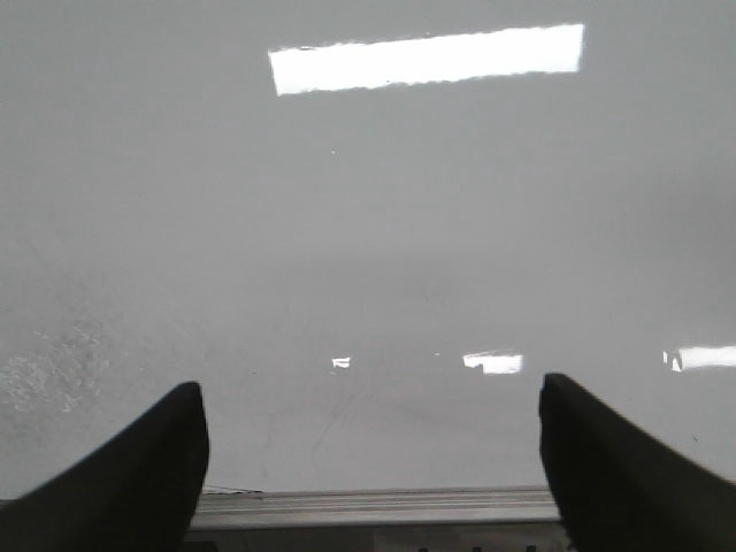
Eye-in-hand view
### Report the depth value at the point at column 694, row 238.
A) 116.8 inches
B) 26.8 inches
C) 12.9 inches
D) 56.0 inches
C) 12.9 inches

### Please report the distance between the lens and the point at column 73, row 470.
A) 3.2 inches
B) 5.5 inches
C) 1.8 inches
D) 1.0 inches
A) 3.2 inches

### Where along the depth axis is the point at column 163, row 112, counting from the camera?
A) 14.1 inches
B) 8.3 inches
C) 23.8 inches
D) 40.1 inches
A) 14.1 inches

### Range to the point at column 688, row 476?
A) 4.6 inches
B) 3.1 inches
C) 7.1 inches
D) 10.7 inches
B) 3.1 inches

